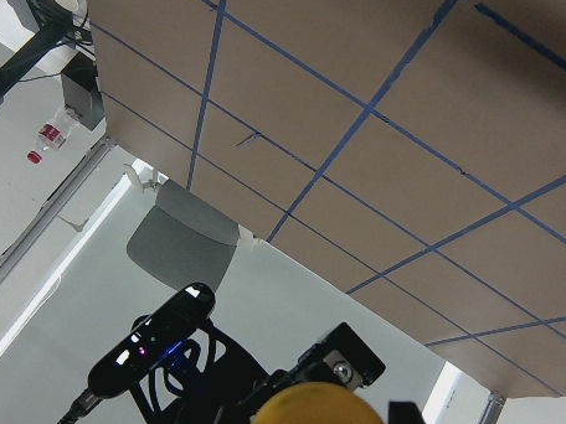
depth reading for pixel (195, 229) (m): 2.24
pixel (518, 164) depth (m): 0.72
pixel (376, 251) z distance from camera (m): 1.15
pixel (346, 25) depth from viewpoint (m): 0.68
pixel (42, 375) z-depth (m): 2.13
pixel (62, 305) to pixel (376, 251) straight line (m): 1.50
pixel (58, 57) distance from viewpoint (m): 1.30
